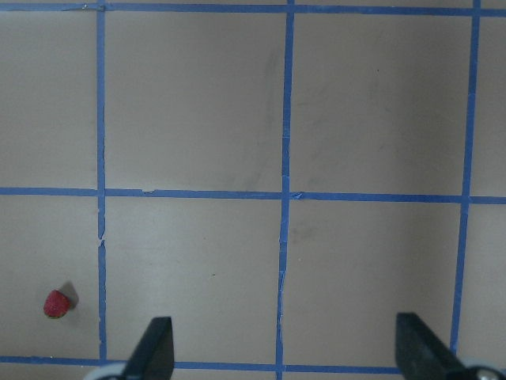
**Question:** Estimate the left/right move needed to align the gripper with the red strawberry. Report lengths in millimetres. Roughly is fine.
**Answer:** 268 mm to the left.

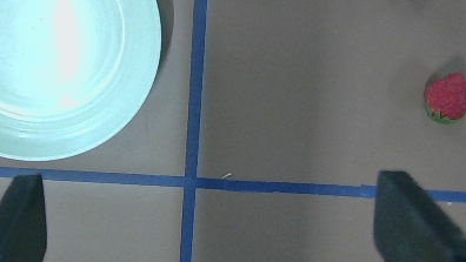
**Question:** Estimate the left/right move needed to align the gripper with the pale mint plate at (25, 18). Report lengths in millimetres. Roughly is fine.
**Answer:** 124 mm to the left.

